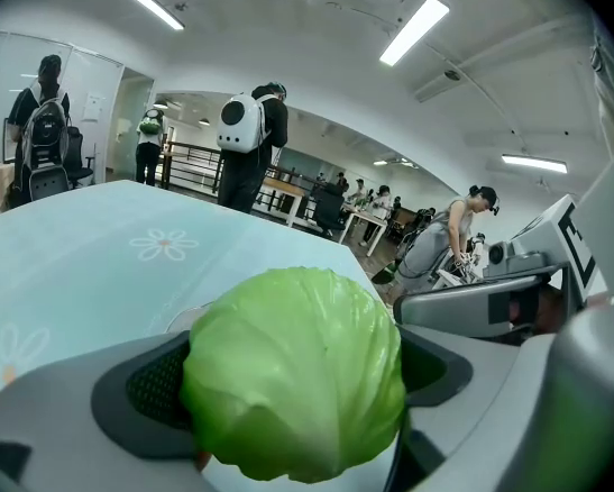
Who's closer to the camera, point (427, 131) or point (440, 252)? point (440, 252)
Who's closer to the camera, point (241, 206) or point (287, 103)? point (241, 206)
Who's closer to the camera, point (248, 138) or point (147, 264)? point (147, 264)
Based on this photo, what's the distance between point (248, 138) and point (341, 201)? 2.23 meters
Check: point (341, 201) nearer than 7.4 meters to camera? yes
